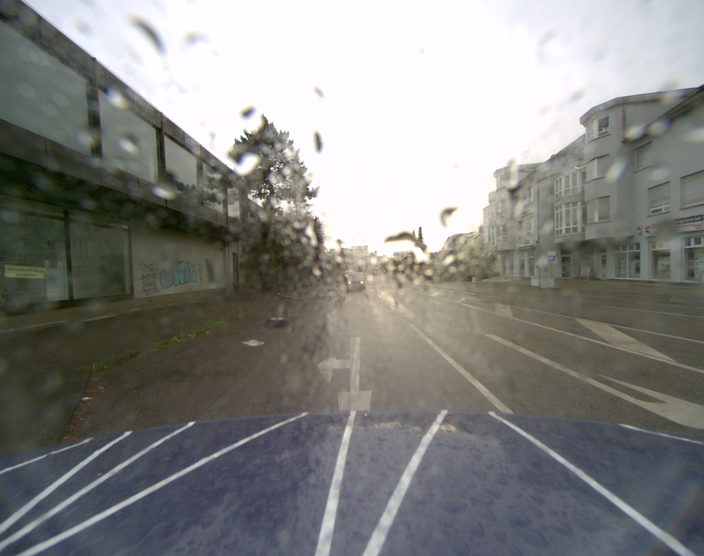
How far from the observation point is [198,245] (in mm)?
14336

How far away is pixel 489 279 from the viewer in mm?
32270

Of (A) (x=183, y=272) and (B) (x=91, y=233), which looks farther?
(A) (x=183, y=272)

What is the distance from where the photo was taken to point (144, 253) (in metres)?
10.7

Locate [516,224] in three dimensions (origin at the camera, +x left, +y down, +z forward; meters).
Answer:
(-17.62, -5.72, 28.66)

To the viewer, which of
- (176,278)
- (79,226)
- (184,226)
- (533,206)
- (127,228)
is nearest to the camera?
(79,226)

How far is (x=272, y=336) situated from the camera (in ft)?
23.6

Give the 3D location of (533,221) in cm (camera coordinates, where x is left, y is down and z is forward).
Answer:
(-1709, -527, 2511)

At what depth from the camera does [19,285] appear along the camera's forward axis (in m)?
7.33

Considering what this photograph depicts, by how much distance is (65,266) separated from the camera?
307 inches

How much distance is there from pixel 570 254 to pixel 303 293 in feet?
74.9

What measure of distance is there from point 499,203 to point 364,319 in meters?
28.2

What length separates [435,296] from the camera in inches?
670

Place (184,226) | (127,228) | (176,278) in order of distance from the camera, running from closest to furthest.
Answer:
1. (127,228)
2. (184,226)
3. (176,278)

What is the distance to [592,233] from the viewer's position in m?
18.9

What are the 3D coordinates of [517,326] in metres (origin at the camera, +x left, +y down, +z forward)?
(-4.67, 1.37, 7.58)

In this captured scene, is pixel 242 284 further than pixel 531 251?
No

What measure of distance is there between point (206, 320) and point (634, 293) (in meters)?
19.7

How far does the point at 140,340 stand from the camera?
21.3 ft

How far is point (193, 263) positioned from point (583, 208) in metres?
26.7

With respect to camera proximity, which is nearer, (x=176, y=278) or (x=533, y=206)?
(x=176, y=278)

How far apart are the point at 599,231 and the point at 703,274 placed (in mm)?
6196

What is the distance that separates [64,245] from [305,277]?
76.0ft
